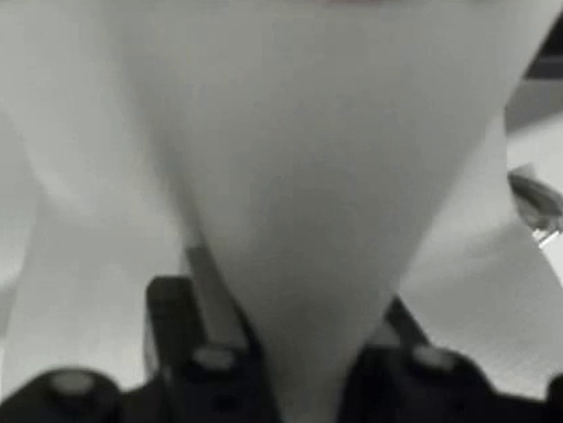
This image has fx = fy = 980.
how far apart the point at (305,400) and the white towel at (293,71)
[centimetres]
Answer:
4.7 centimetres
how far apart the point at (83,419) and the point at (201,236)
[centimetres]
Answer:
4.9 centimetres
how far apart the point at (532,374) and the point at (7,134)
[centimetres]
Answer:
18.6 centimetres
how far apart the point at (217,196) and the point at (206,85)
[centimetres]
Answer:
1.7 centimetres
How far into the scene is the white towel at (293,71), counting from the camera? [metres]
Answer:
0.139 metres
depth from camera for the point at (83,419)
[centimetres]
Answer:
11.1 centimetres
